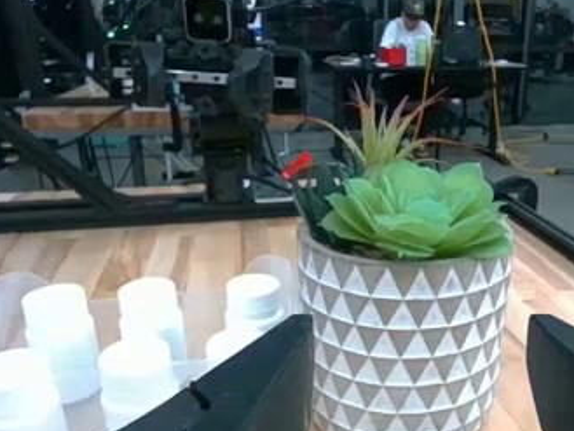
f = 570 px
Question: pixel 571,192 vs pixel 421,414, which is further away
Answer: pixel 571,192

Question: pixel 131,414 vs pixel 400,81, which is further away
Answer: pixel 400,81

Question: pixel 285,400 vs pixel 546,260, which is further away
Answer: pixel 546,260

